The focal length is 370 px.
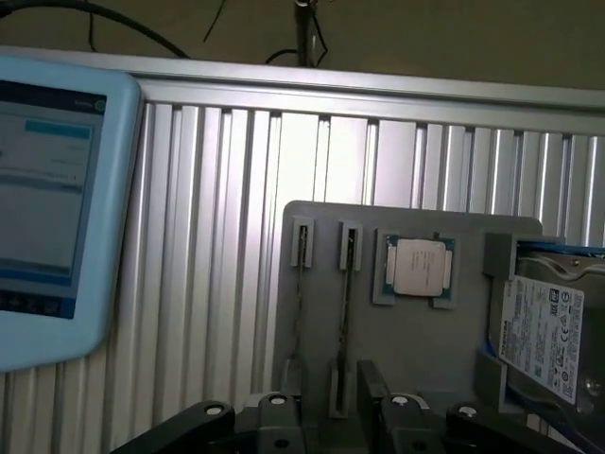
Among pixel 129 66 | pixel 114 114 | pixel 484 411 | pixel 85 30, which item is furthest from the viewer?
pixel 85 30

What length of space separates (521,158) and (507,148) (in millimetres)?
15

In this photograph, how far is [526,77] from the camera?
1206 mm

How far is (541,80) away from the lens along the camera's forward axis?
3.958 ft

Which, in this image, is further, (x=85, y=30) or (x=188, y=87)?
(x=85, y=30)

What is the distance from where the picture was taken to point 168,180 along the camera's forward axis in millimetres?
304

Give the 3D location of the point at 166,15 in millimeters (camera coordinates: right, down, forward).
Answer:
(-438, -701, 1197)

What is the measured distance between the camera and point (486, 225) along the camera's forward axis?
0.968 ft

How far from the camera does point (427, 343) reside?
29.5cm

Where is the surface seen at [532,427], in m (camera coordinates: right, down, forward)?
(0.189, 0.160, 0.301)

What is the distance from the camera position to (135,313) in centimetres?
30.0

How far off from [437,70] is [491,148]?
1045 mm

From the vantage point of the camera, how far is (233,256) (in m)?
0.30

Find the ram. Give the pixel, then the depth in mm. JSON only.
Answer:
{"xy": [345, 303], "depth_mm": 287}

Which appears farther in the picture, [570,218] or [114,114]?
[570,218]

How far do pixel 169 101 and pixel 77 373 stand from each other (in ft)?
0.77

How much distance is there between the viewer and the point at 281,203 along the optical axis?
11.86 inches

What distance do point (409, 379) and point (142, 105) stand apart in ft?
0.99
